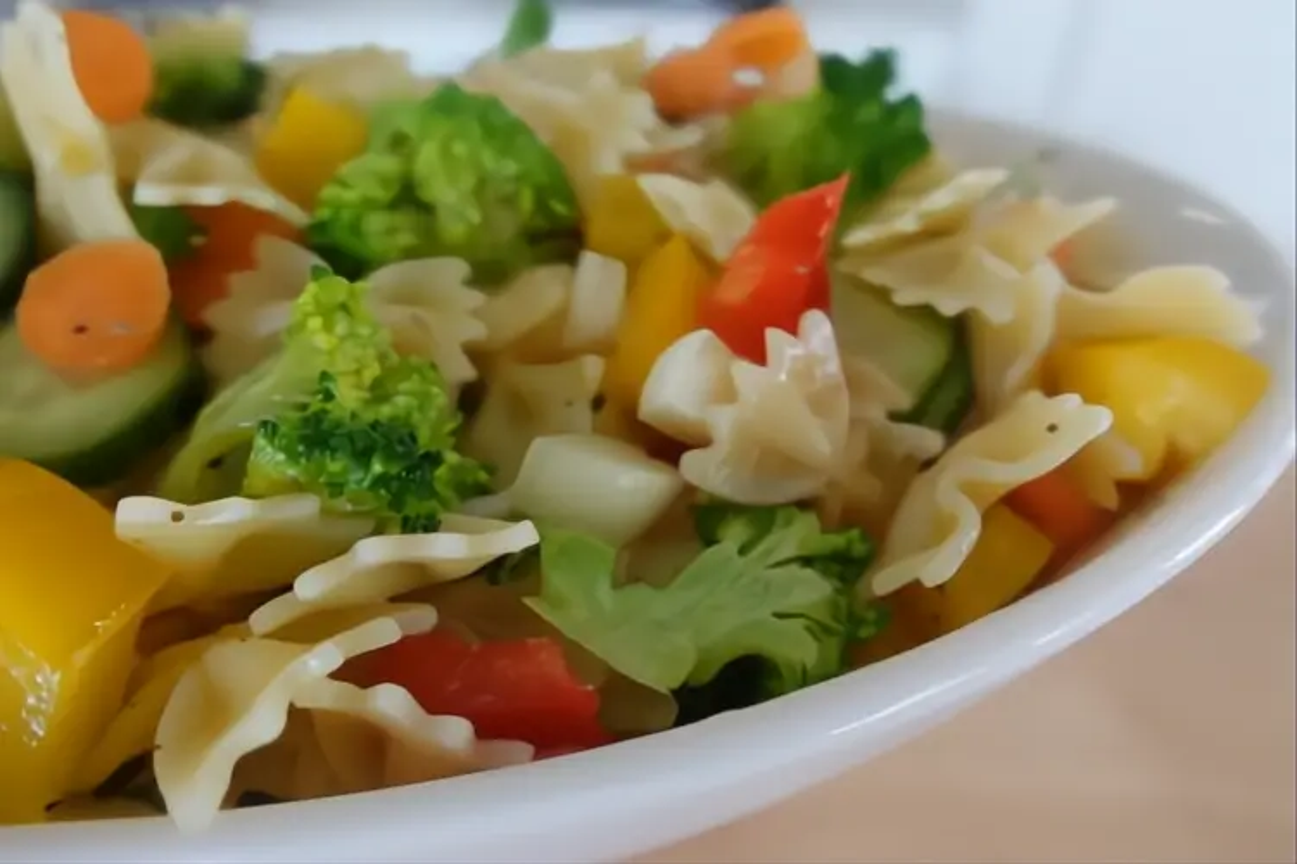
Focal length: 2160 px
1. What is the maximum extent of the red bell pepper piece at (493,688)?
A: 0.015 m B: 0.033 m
B
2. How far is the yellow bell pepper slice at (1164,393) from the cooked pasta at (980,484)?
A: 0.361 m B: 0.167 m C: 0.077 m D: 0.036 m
D
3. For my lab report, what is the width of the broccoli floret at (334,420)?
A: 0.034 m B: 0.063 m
A
